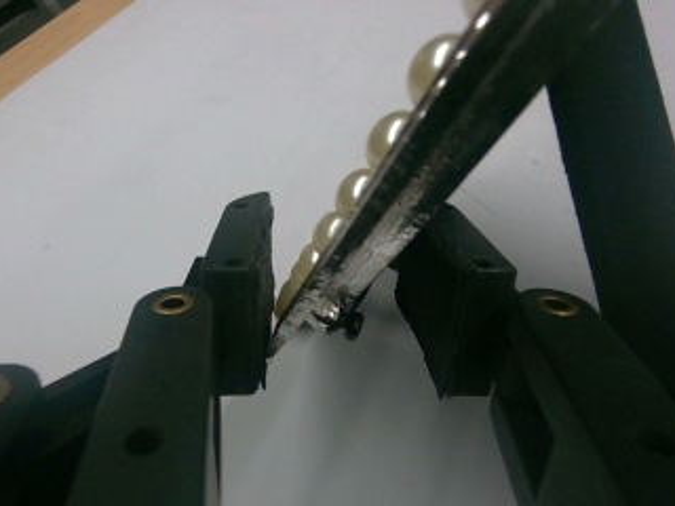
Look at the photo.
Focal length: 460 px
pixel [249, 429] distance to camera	0.148 m
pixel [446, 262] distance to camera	0.086 m
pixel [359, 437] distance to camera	0.144 m
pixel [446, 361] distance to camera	0.086 m
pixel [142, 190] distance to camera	0.218 m
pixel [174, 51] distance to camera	0.292 m
